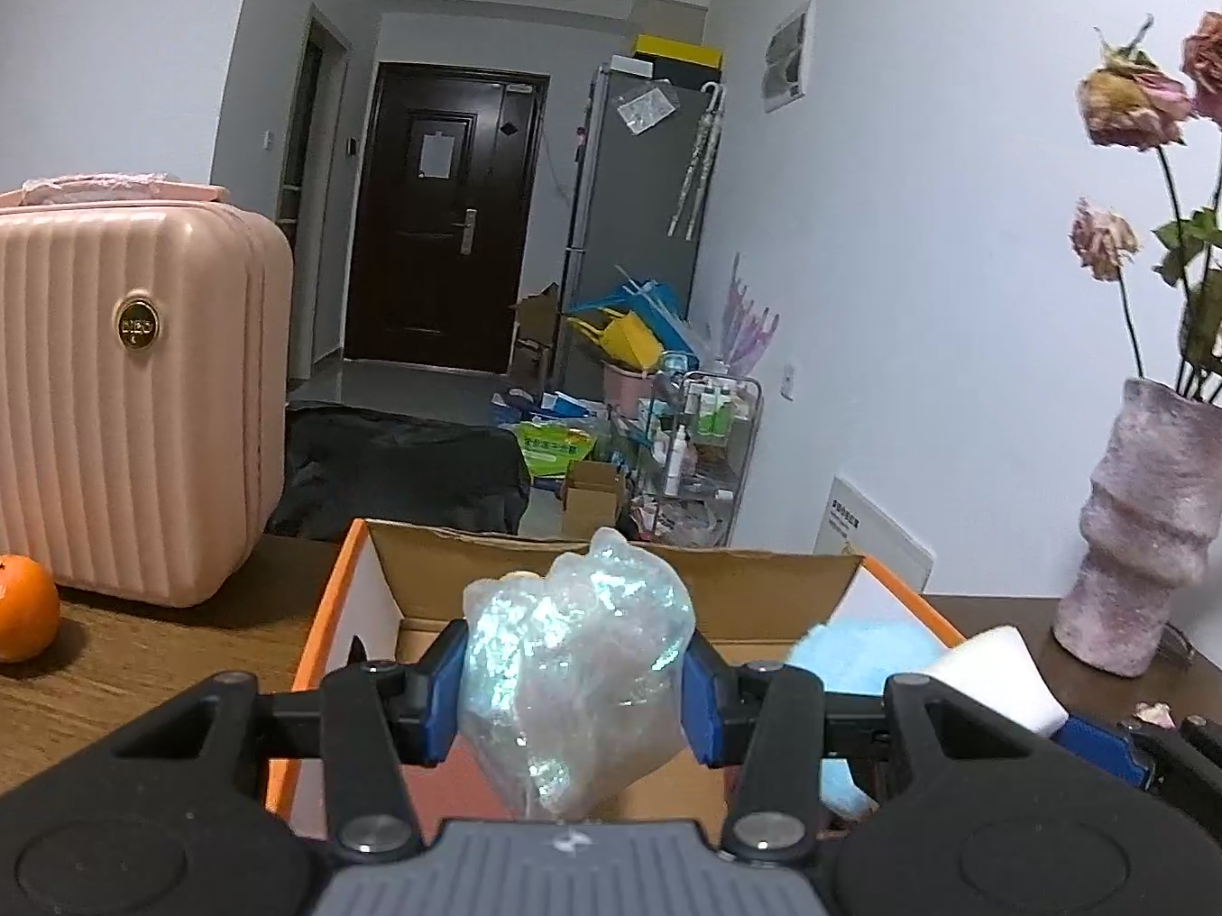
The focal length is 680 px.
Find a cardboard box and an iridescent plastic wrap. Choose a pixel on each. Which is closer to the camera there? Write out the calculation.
Cardboard box: pixel (595, 485), depth ≈ 219.6 cm
Iridescent plastic wrap: pixel (575, 656), depth ≈ 13.0 cm
Depths: 13.0 < 219.6
Answer: iridescent plastic wrap
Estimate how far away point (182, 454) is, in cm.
30.8
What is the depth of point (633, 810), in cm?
27.3
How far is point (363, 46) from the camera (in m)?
3.558
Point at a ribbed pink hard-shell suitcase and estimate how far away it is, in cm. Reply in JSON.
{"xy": [79, 371], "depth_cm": 28.4}
